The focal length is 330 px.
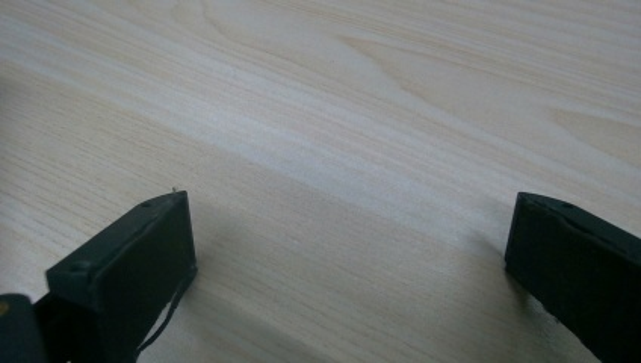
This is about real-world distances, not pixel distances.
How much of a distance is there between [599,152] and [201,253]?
0.451ft

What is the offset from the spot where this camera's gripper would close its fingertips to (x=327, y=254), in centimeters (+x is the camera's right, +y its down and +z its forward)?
(-0.7, 1.5, -1.5)

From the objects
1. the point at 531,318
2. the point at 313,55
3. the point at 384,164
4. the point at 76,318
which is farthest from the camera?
the point at 313,55

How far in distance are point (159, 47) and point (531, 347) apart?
0.168 meters

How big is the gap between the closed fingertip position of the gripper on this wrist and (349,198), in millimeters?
7

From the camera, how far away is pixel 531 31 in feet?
0.467

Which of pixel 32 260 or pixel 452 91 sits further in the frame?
pixel 452 91

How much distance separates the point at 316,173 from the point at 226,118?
0.133 feet

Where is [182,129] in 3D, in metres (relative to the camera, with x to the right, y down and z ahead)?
(-0.050, -0.019, 0.119)

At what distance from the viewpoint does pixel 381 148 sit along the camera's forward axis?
115mm

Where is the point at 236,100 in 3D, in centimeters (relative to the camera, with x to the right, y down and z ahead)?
(-3.2, -3.1, 12.5)

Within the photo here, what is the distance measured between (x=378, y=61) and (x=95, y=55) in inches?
4.64

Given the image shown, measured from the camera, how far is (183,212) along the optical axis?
77 mm

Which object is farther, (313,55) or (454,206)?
(313,55)

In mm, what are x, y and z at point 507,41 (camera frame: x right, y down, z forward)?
(80, -60, 140)

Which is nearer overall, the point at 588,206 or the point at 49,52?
the point at 588,206

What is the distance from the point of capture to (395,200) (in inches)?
4.16

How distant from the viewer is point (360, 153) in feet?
0.374

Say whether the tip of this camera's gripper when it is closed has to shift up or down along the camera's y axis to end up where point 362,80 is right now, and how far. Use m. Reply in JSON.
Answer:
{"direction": "up", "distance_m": 0.046}

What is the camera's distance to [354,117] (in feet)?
0.397

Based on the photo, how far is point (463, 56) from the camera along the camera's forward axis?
135 mm

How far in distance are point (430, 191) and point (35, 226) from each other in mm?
125

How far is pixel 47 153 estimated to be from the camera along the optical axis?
0.375 ft

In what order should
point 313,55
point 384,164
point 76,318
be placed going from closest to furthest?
point 76,318 → point 384,164 → point 313,55

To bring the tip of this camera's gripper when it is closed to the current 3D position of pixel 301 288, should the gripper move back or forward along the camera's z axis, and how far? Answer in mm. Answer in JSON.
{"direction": "back", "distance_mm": 19}

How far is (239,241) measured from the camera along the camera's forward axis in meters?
0.100
